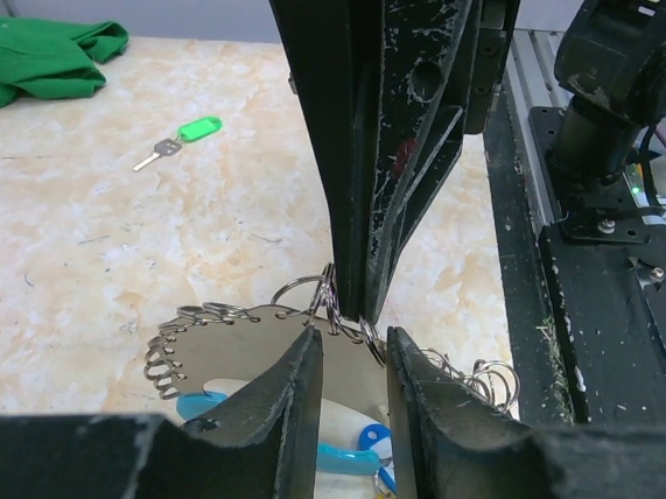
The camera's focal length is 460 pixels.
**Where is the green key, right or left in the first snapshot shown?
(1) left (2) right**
1

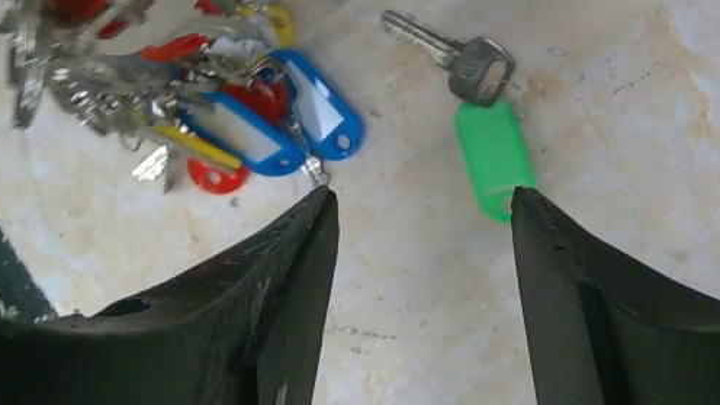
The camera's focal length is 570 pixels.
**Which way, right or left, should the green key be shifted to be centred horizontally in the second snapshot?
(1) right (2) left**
2

